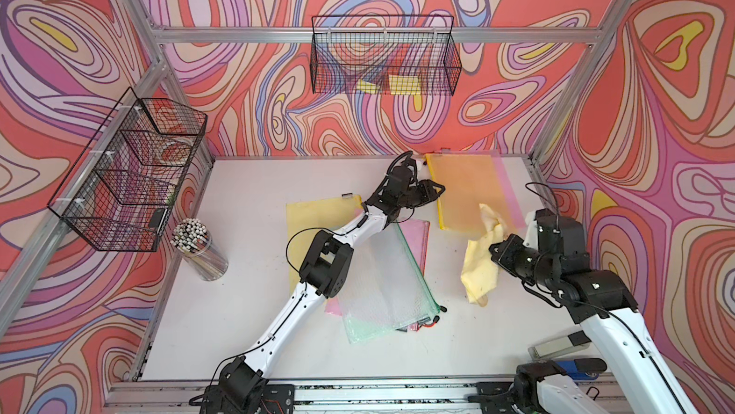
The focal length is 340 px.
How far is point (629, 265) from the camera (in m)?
0.845
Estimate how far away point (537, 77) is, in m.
1.033
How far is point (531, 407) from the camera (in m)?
0.690
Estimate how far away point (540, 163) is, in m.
1.266
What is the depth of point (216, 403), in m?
0.743
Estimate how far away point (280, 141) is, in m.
1.217
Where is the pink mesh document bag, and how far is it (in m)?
(519, 216), 1.076 m
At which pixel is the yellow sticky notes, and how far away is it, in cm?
(400, 86), 84.5 cm
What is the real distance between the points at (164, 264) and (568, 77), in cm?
132.6
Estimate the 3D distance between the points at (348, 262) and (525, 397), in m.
0.436
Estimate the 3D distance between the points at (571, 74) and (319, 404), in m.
1.127
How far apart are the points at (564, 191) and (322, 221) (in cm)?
78.8
